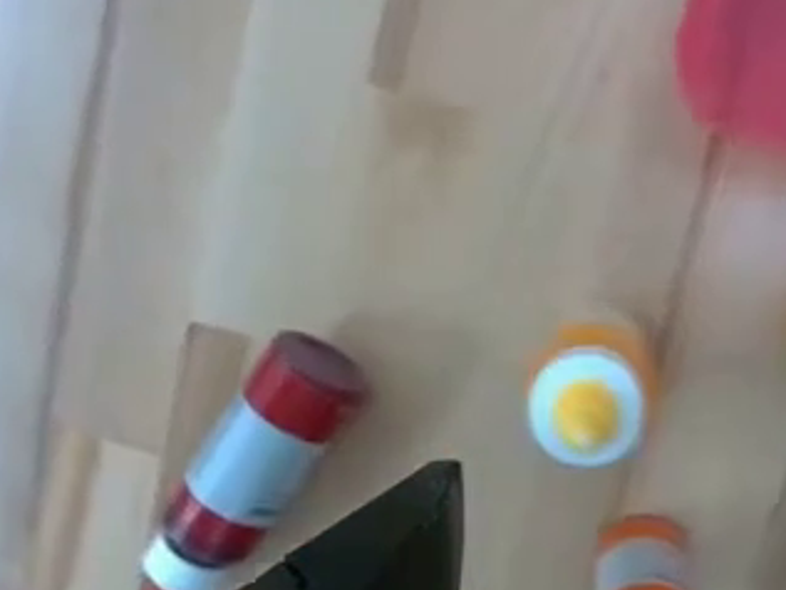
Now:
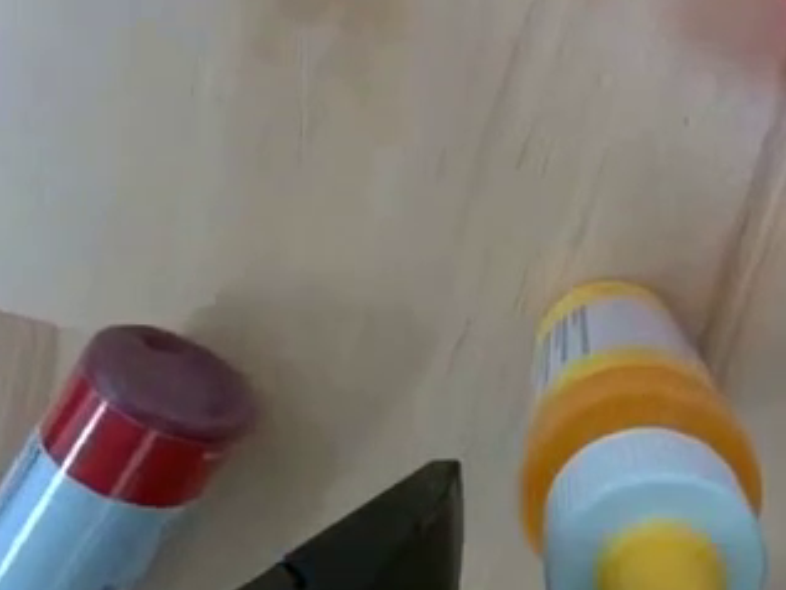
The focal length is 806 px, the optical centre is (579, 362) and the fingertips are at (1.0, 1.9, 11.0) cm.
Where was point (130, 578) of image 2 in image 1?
[289, 495]
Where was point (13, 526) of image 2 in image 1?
[223, 454]
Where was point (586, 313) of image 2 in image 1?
[583, 323]
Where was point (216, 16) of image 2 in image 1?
[355, 146]
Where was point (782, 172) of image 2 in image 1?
[705, 231]
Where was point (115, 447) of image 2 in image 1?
[289, 400]
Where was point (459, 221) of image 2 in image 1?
[501, 265]
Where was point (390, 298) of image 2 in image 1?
[459, 315]
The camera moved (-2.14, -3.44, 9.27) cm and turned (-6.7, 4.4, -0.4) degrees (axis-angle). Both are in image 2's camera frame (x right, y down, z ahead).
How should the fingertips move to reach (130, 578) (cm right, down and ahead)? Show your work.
Match in image 1: (289, 495)
Lens distortion: small
Corrected for the turn = (289, 495) rotated by (6.7, -4.4, 0.4) degrees = (220, 400)
Disparity in y = 400 - 578 = -178 px
Pixels from centre = 400 - 362 = 38 px
Depth = (focal length * move down - pixels from centre * move ahead) / disparity = (806 * (-3.44) - 38 * 9.27) / (-178) = (-2772.64 - 352.26) / (-178) = -3124.9 / (-178) = 17.6 cm
Right of the camera ~ -10.0 cm
Down from the camera ~ 4.8 cm
Offset = (right, down, depth) - fingertips = (-10.0, 4.8, 17.6) - (1.0, 1.9, 11.0) = (-11.0, 2.9, 6.6) cm
If I closed now, would that point be between the fingertips? no
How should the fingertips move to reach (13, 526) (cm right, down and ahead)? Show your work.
Match in image 1: (223, 454)
Lens distortion: small
Corrected for the turn = (223, 454) rotated by (6.7, -4.4, 0.4) degrees = (149, 358)
Disparity in y = 358 - 526 = -168 px
Pixels from centre = 358 - 362 = -4 px
Depth = (focal length * move down - pixels from centre * move ahead) / disparity = (806 * (-3.44) - (-4) * 9.27) / (-168) = (-2772.64 - (-37.08)) / (-168) = -2735.56 / (-168) = 16.3 cm
Right of the camera ~ -11.6 cm
Down from the camera ~ 3.4 cm
Offset = (right, down, depth) - fingertips = (-11.6, 3.4, 16.3) - (1.0, 1.9, 11.0) = (-12.6, 1.5, 5.3) cm
If I closed now, would that point be between the fingertips? no
